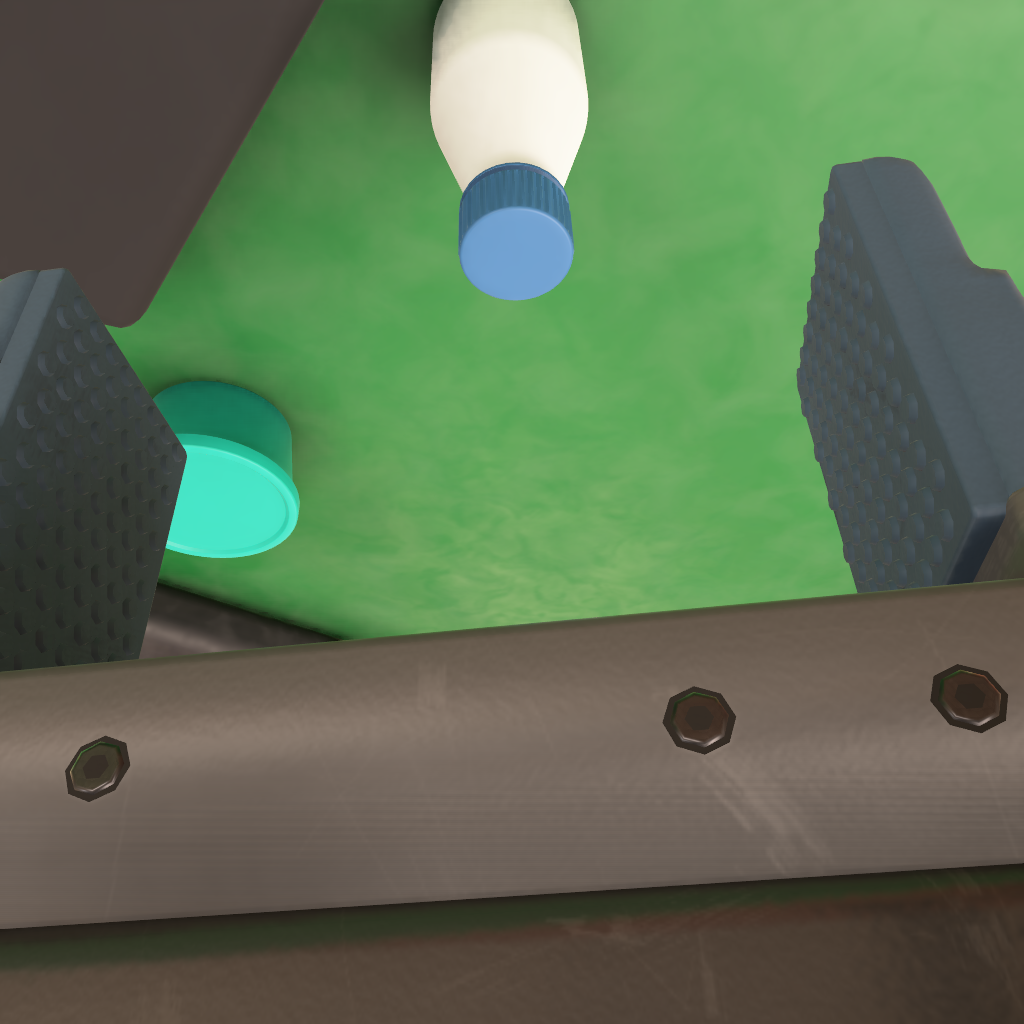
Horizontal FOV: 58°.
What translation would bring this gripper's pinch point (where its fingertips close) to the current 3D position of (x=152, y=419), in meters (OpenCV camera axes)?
(-0.046, 0.012, 0.007)

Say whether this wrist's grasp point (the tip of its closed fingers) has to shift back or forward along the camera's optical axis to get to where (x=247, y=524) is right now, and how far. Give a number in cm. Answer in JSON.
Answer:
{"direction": "forward", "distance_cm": 40.8}

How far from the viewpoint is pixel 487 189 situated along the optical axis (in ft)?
0.927

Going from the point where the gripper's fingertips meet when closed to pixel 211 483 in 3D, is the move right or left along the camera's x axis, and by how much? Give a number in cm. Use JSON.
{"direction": "left", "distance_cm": 15.7}

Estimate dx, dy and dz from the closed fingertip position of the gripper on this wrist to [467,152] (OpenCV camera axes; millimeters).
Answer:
(-8, -93, 177)

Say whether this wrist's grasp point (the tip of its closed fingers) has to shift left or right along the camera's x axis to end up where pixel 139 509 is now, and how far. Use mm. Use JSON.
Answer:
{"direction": "left", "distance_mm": 45}

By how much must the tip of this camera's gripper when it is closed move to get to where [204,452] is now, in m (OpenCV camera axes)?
(-0.153, -0.006, 0.353)

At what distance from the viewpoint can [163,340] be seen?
497 mm

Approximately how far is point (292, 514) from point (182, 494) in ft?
0.198

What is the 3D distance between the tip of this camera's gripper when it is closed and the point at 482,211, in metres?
0.163

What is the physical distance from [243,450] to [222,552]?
94 mm

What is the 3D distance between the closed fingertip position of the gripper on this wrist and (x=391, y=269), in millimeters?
352

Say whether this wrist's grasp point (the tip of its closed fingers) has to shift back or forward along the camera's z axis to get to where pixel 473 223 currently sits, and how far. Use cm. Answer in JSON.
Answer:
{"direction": "forward", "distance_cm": 15.0}

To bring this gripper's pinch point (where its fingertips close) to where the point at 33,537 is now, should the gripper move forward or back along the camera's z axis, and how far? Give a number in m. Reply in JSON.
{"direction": "back", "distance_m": 0.025}

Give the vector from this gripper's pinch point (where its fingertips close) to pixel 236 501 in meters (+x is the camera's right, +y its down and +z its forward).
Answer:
(-0.148, 0.019, 0.390)

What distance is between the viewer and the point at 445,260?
0.460 meters

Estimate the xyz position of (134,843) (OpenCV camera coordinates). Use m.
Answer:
(-0.026, 0.023, 0.063)

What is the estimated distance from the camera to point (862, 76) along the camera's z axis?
0.390 m

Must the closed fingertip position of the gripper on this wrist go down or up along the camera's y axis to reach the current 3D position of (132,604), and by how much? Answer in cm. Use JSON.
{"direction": "down", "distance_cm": 3.8}

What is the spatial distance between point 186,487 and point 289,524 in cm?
6.1
